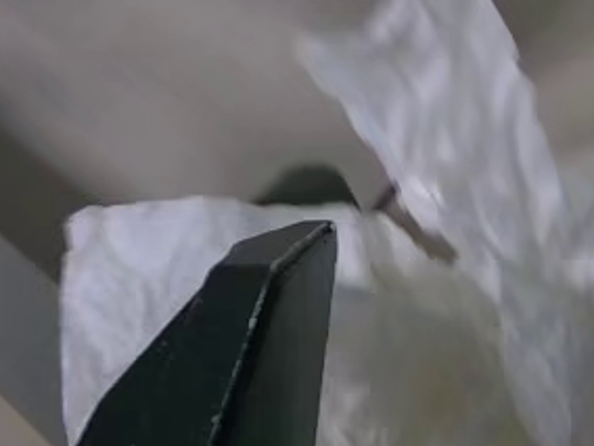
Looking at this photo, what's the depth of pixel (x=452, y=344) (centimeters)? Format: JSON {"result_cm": 10.4}
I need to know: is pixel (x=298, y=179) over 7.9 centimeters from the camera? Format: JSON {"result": true}
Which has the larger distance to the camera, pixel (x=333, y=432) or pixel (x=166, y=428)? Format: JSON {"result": "pixel (x=333, y=432)"}
